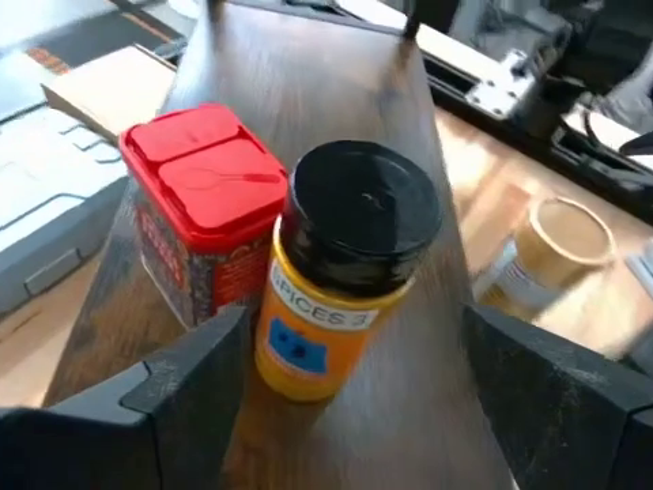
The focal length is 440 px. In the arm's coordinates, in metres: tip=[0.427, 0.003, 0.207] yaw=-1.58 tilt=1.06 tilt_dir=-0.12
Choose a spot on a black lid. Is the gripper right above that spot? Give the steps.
Black lid: at (359, 223)
Spot straight below the gripper: (292, 442)
Gap right in the image ~ 0.001 m
Gap up in the image ~ 0.022 m
Image right, in the arm's axes = (cos(yaw), sin(yaw)) = (cos(-1.58), sin(-1.58)) = (-0.009, -1.000)
Image up, in the arm's axes = (-sin(yaw), cos(yaw)) = (1.000, -0.009)
Move = gap right * image right + gap up * image up = 0.001 * (-0.009, -1.000) + 0.022 * (1.000, -0.009) = (0.022, -0.001) m
New position = tip + move = (0.427, 0.003) + (0.022, -0.001) = (0.449, 0.002) m
Distance to move = sqrt(0.022**2 + (-0.001)**2) = 0.022 m
Lined up (within 0.02 m)? 0.022 >= 0.02, so no
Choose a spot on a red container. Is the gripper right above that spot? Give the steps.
Red container: at (208, 174)
Spot straight below the gripper: (292, 442)
Gap right in the image ~ -0.044 m
Gap up in the image ~ 0.062 m
Image right, in the arm's axes = (cos(yaw), sin(yaw)) = (cos(-1.58), sin(-1.58)) = (-0.009, -1.000)
Image up, in the arm's axes = (-sin(yaw), cos(yaw)) = (1.000, -0.009)
Move = gap right * image right + gap up * image up = -0.044 * (-0.009, -1.000) + 0.062 * (1.000, -0.009) = (0.062, 0.043) m
New position = tip + move = (0.427, 0.003) + (0.062, 0.043) = (0.489, 0.046) m
Distance to move = sqrt(0.062**2 + 0.043**2) = 0.075 m
Lined up (within 0.02 m)? 0.075 >= 0.02, so no
